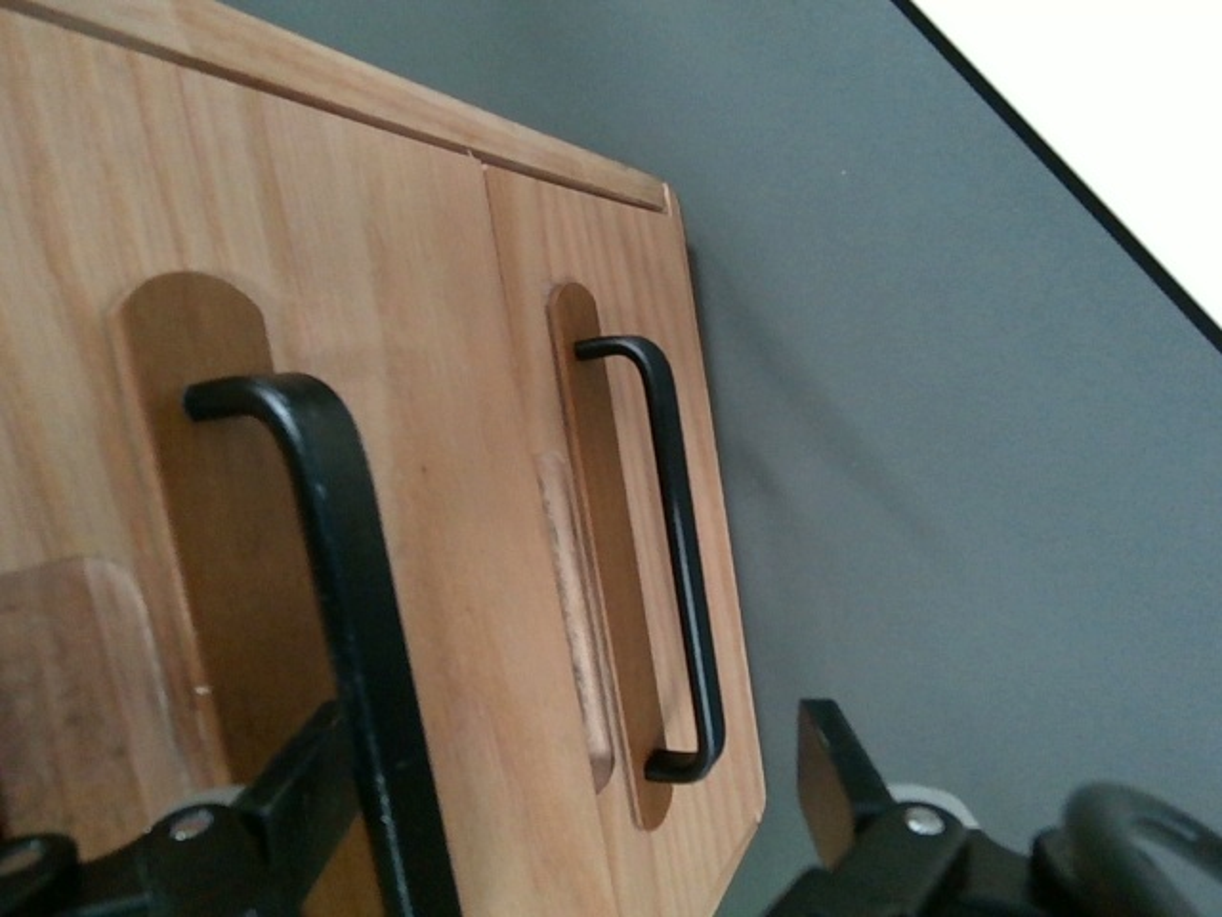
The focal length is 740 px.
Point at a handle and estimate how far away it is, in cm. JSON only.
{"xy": [308, 419], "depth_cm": 12.8}
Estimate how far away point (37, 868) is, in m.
0.09
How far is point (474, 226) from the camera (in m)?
0.23
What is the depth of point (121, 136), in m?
0.14
